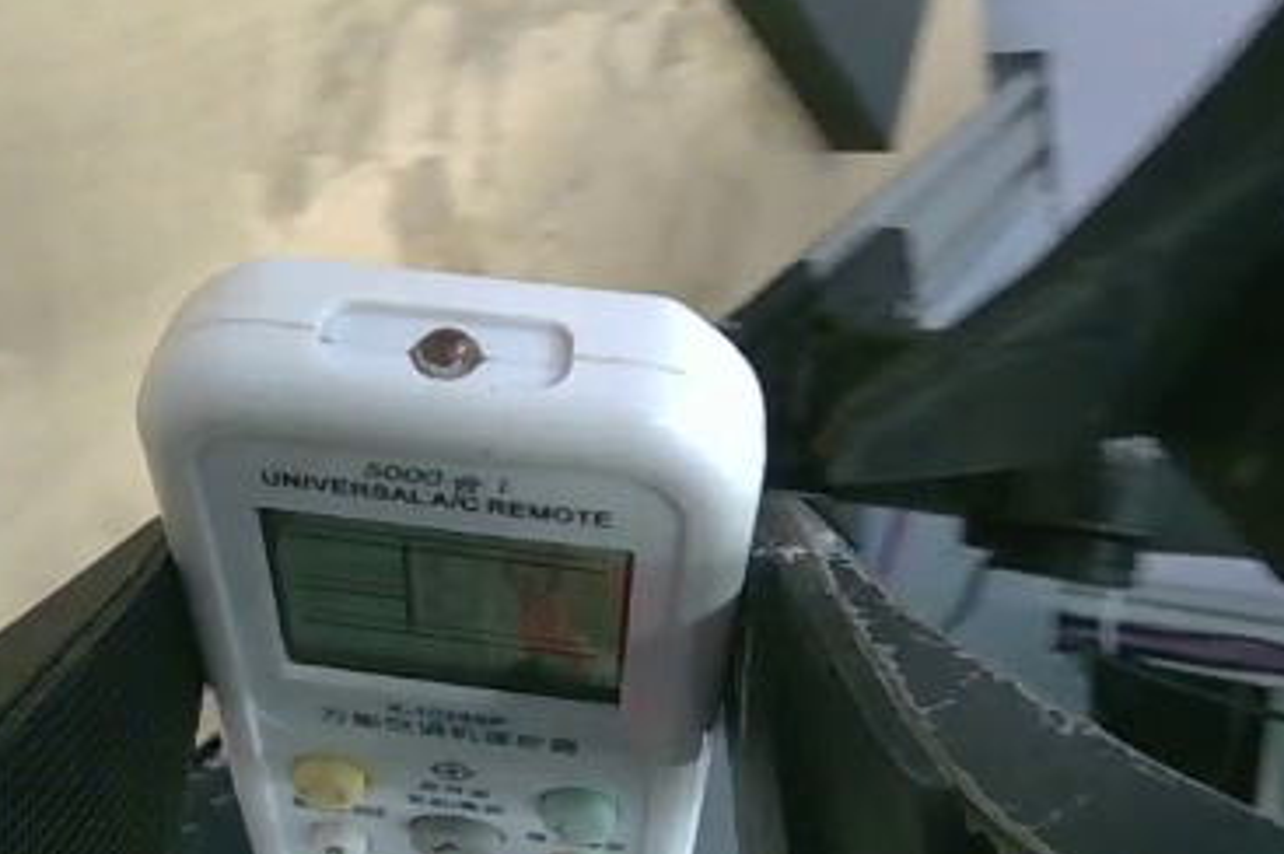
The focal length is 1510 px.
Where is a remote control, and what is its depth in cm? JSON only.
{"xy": [453, 649], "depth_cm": 12.7}
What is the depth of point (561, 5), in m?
0.417
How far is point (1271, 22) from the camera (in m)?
0.239
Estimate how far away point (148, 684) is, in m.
0.119
